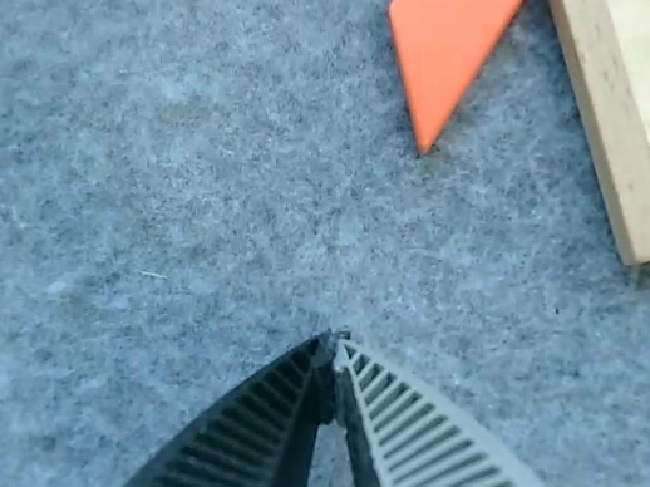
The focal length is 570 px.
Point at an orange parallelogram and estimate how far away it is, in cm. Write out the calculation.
Position in the image: (452, 10)
Opposite edges: (392, 3), (483, 61)
Span in the image = √((483 − 392)² + (61 − 3)²) = 108 px
Real span ≈ 2.4 cm
Depth = focal length × real span ÷ span in the image = 570 × 2.4 ÷ 108 = 12.7 cm
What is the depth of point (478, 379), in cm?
12.8
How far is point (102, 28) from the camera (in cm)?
14.7
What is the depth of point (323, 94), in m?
0.138
